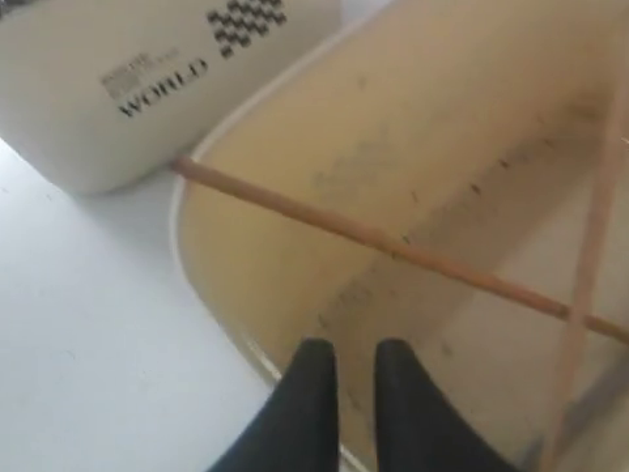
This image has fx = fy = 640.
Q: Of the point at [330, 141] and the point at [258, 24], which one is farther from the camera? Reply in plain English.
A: Farther: the point at [258, 24]
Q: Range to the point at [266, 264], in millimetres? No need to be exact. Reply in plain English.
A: The depth is 284 mm.
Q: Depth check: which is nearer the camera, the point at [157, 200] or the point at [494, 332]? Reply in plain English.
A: The point at [494, 332] is the nearer one.
